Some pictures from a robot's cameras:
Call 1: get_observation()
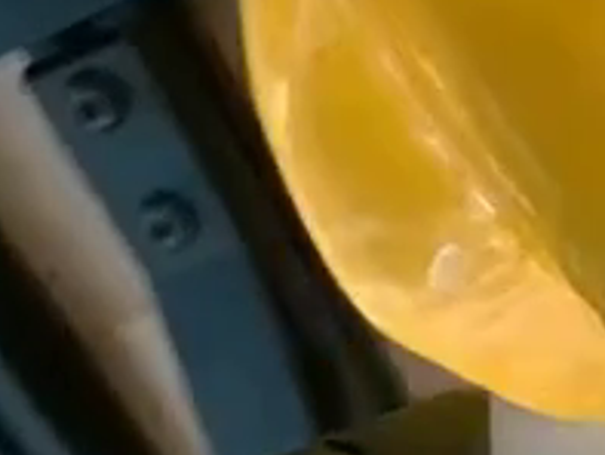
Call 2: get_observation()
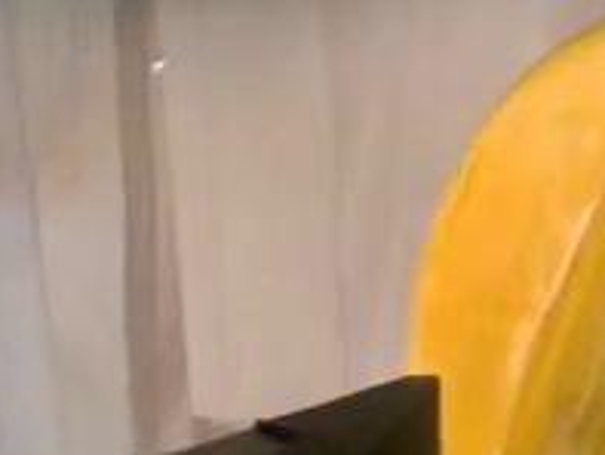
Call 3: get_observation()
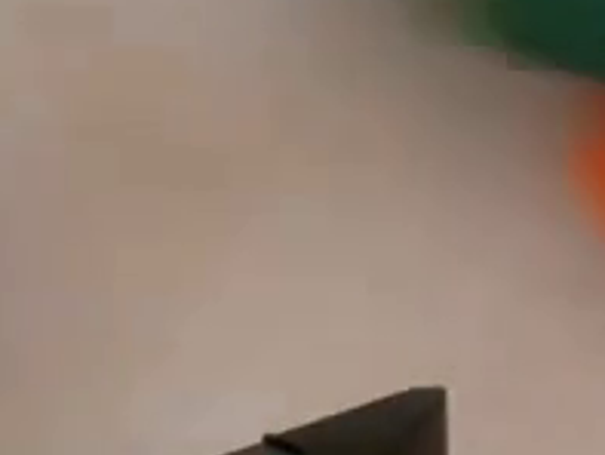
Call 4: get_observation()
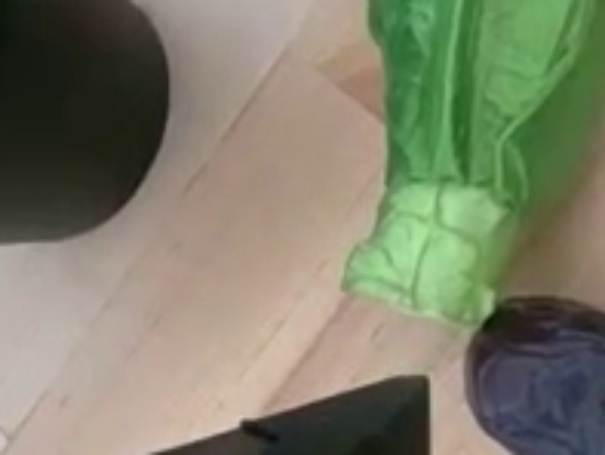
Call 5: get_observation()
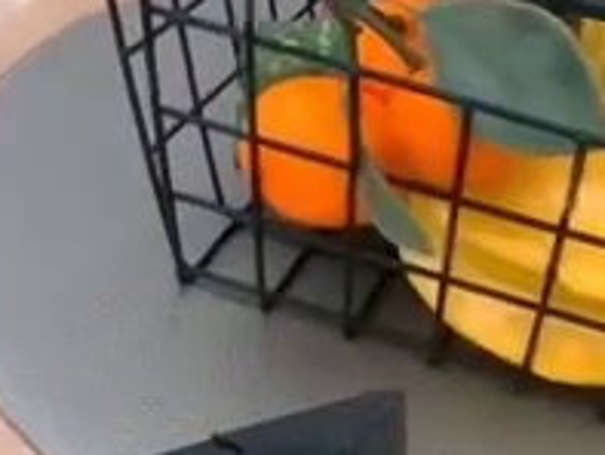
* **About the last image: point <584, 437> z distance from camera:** 27 centimeters
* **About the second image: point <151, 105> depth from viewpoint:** 24 centimeters
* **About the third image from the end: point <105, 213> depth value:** 15 centimeters
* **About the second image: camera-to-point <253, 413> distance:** 24 centimeters
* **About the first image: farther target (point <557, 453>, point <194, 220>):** Point <557, 453>
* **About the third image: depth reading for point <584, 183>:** 14 centimeters
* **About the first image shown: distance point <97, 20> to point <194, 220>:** 3 centimeters
